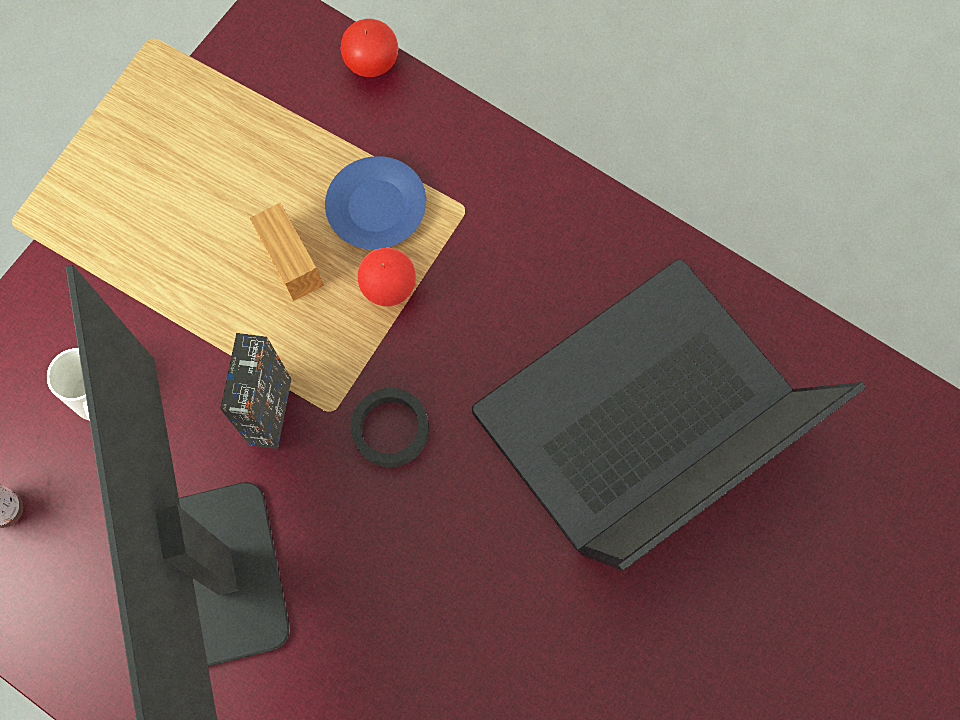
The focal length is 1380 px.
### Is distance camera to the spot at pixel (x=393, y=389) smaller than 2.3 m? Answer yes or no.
Yes.

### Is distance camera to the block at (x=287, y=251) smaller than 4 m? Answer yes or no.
Yes.

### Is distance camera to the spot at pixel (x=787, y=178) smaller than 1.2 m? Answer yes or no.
No.

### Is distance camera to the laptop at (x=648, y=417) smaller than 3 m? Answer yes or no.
Yes.

